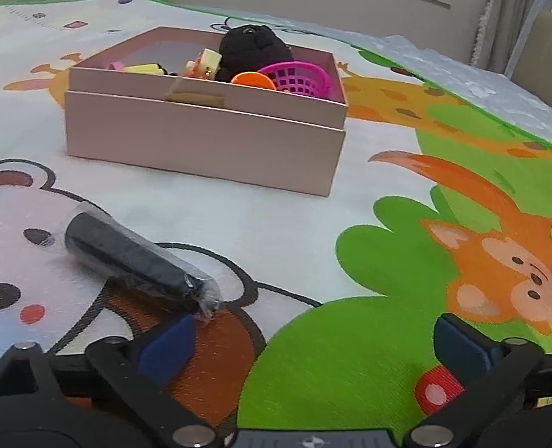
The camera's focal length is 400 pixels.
**What depth would a depth sensor at the camera report for the pink box near x=199, y=138?
a: 12.2cm
b: 25.8cm**
b

**Which one is more in the foreground, the spot at x=227, y=164 or the spot at x=31, y=215?
a: the spot at x=31, y=215
b: the spot at x=227, y=164**
a

**In this photo, does the spot at x=89, y=160 lie less than 43cm from the point the shot was taken from?
a: No
b: Yes**
b

**i need the depth for the spot at x=343, y=165
a: 32.3cm
b: 127.0cm
c: 80.5cm
d: 51.0cm**
a

**From the camera, how far is the spot at x=370, y=255?
a: 22.7cm
b: 11.8cm**
a

**Camera distance of the spot at x=53, y=263?
a: 7.3cm
b: 18.0cm
c: 4.7cm
d: 11.5cm**
b

**In this picture, how far from the camera is the spot at x=227, y=176?
a: 13.3cm
b: 27.3cm
c: 6.4cm**
b

